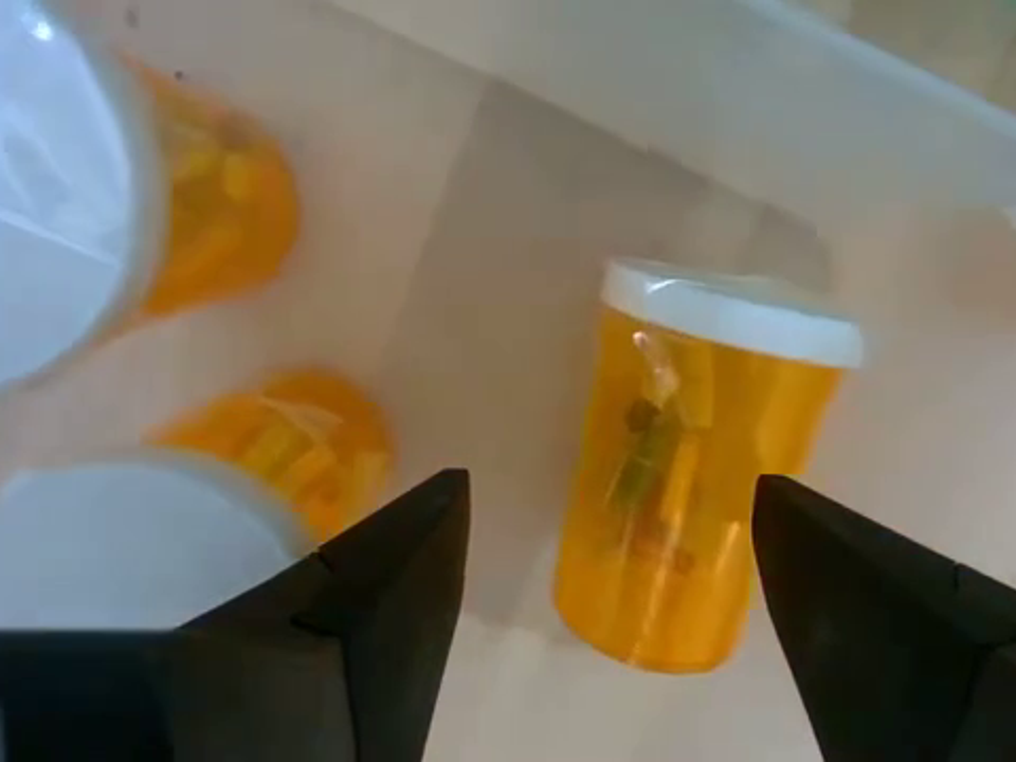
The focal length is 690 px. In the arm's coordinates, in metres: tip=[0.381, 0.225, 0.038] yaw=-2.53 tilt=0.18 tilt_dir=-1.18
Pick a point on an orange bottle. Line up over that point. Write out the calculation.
Orange bottle: at (684, 477)
Going straight down, the gripper lands at: (612, 498)
Error right in the image: about 0.011 m
Error up in the image: about 0.004 m
Image right, in the arm's axes = (cos(yaw), sin(yaw)) = (cos(-2.53), sin(-2.53)) = (-0.819, -0.574)
Image up, in the arm's axes = (-sin(yaw), cos(yaw)) = (0.574, -0.819)
Move = error right * image right + error up * image up = 0.011 * (-0.819, -0.574) + 0.004 * (0.574, -0.819) = (-0.007, -0.010) m
Goal = tip + move = (0.381, 0.225) + (-0.007, -0.010) = (0.374, 0.215) m
Length of the move = sqrt((-0.007)^2 + (-0.010)^2) = 0.012 m
Lined up before the move (within 0.02 m)? 0.012 < 0.02, so yes
